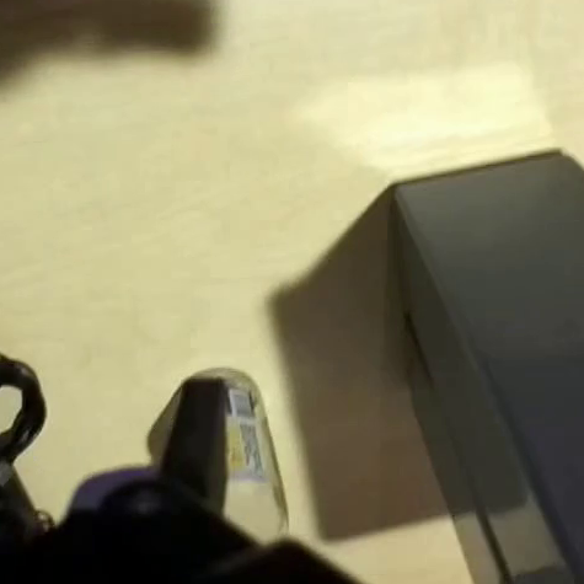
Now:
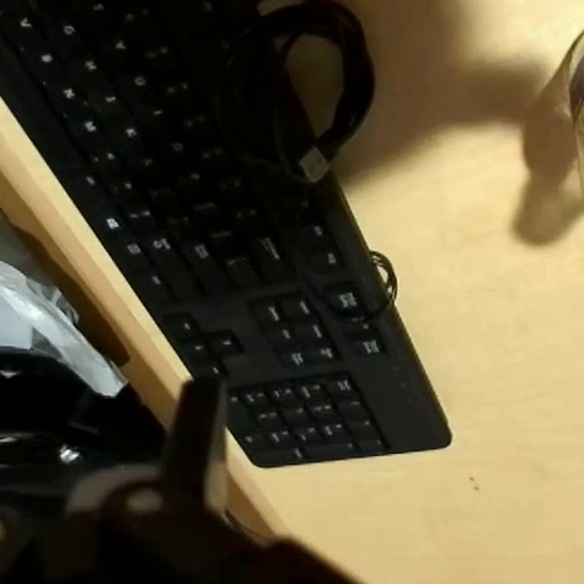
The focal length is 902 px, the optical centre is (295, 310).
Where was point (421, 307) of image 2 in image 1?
hidden
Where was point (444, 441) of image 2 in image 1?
out of view
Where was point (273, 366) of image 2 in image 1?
out of view
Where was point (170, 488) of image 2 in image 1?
on the gripper
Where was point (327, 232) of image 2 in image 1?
[7, 509]
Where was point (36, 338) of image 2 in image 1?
out of view
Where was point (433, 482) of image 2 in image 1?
out of view
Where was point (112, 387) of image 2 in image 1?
out of view
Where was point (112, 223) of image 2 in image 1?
out of view
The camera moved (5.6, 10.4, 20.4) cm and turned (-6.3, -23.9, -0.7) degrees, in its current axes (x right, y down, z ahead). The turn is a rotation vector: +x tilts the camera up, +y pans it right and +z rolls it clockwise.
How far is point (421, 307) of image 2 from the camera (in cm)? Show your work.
Same point in image 1: hidden, so can't triangulate
Depth by eye ≈ 51.9 cm
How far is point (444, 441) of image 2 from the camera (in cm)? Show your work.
Same point in image 1: out of view, so can't triangulate
Depth by eye ≈ 56.8 cm
